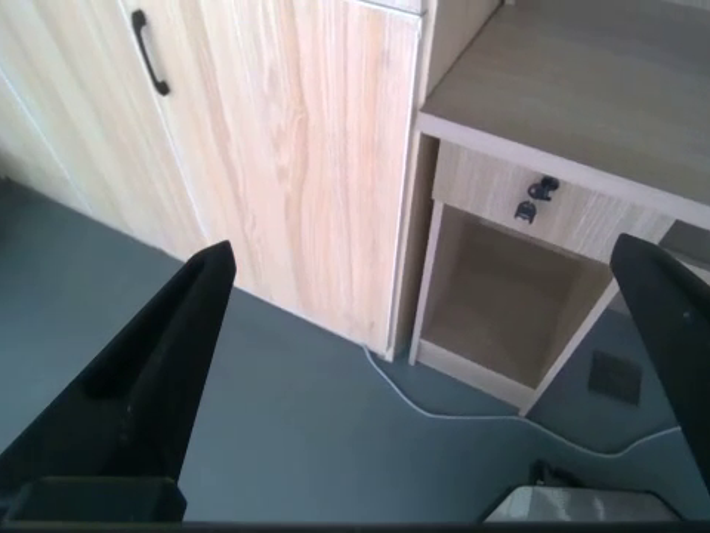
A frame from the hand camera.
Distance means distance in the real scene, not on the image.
> Distance, point <90, 320> to point <678, 83>? Answer in a sentence.
The actual distance between point <90, 320> and point <678, 83> is close to 54 inches.
> How far is point <611, 209> from me, looking through this camera? Answer in a sentence.
From the viewpoint of this photo, point <611, 209> is 23 inches away.
> Calculate the distance from point <653, 473> to point <611, 209>. Answer in a sentence.
Point <611, 209> lies at a distance from point <653, 473> of about 32 inches.
